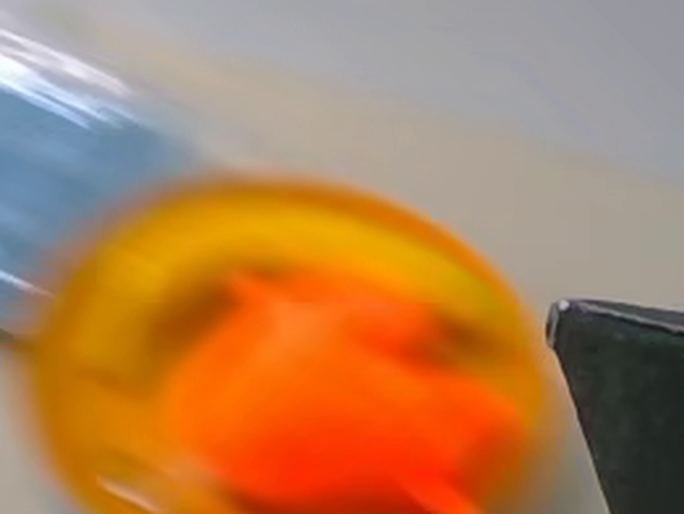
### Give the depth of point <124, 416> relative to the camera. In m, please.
0.347

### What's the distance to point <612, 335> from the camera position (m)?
0.096

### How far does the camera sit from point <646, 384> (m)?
0.090

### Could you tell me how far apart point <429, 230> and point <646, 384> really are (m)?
0.343

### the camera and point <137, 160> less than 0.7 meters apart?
Yes.

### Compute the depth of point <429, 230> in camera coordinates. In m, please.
0.432

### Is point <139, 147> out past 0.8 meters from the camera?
No.

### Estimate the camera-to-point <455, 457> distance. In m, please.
0.339

